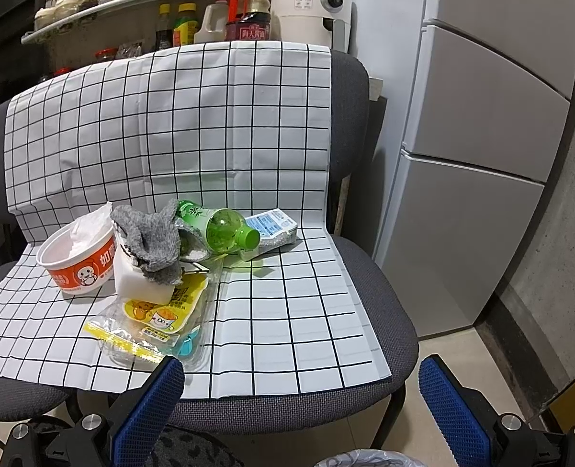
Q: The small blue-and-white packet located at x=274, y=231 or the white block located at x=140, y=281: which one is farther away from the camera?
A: The small blue-and-white packet.
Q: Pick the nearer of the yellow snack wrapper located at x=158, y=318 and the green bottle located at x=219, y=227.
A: The yellow snack wrapper.
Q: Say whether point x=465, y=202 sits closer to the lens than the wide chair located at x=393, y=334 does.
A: No.
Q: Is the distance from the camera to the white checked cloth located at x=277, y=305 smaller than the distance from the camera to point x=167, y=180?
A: Yes.
